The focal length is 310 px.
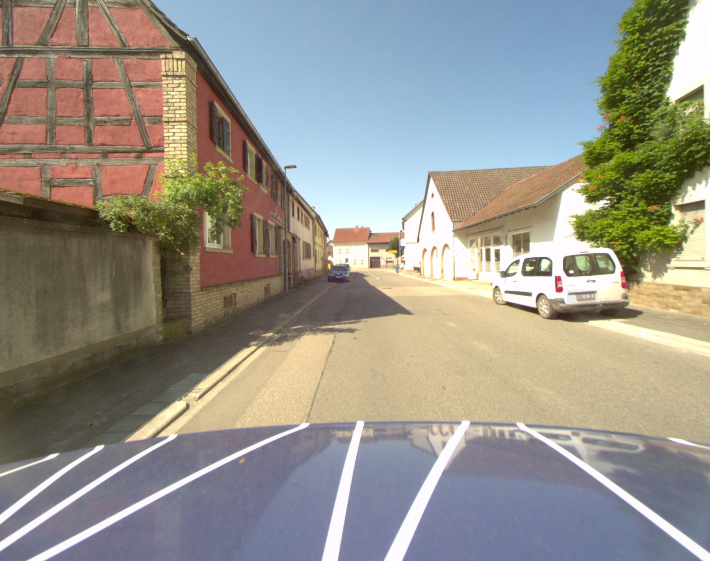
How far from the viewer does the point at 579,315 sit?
734cm

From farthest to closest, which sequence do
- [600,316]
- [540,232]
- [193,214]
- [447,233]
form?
[447,233] → [540,232] → [600,316] → [193,214]

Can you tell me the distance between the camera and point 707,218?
6.93m

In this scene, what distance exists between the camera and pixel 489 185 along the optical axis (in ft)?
85.9

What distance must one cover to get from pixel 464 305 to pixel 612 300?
4.66 m

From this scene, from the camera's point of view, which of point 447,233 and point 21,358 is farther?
point 447,233

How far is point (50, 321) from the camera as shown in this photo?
12.7 feet

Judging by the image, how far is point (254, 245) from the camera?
1135 cm

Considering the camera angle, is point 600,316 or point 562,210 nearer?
point 600,316

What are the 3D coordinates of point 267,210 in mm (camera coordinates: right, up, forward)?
(-3847, 3108, 13666)

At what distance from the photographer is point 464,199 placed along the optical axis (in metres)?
25.3

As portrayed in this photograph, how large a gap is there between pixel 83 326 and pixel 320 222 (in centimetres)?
3459

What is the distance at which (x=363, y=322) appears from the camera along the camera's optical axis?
8.64 metres

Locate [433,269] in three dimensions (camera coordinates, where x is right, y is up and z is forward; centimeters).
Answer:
(772, 113, 3065)

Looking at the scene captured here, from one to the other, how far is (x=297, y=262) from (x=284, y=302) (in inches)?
367

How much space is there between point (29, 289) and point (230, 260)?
5704 mm

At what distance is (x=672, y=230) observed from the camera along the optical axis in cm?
766

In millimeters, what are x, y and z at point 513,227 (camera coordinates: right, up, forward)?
(8785, 2972, 16995)

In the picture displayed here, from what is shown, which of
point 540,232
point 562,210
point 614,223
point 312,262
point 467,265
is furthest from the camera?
point 312,262

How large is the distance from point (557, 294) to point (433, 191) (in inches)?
906

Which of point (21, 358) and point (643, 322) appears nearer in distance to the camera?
point (21, 358)

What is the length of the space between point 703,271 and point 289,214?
17308 mm

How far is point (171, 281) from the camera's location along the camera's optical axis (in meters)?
6.38
